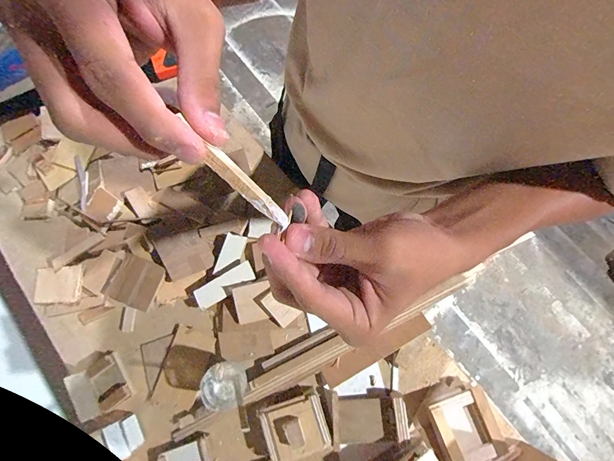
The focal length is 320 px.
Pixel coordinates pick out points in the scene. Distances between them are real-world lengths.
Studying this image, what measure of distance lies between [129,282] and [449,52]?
57.7cm

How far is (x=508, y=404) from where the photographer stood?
1.240 metres

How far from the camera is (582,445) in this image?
3.918 ft

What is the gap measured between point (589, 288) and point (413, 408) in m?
1.347

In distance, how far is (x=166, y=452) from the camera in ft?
1.646

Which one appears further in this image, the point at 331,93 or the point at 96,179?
the point at 96,179

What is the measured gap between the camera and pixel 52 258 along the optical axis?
0.594 meters

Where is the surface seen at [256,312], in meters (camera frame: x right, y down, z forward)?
(-0.088, 0.142, 0.549)

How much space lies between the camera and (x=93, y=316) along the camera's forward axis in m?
0.567

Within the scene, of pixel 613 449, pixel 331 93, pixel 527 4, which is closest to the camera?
pixel 527 4

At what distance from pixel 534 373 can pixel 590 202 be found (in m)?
1.342

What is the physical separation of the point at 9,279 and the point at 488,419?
1.449 metres

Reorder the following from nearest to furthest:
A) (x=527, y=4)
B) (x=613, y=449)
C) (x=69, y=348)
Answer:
1. (x=527, y=4)
2. (x=69, y=348)
3. (x=613, y=449)

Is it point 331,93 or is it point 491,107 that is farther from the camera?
point 331,93

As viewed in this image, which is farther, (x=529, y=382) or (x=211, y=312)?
(x=529, y=382)

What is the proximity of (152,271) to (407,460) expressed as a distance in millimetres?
515

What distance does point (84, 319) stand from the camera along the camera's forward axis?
0.566 m

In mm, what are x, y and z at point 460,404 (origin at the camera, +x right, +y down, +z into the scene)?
(237, 269, 487)

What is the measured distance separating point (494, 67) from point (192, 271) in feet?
1.726

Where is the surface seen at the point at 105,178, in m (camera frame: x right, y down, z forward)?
(-0.394, -0.101, 0.618)

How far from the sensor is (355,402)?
0.530 metres

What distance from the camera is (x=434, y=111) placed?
256mm

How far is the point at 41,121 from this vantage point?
26.10 inches
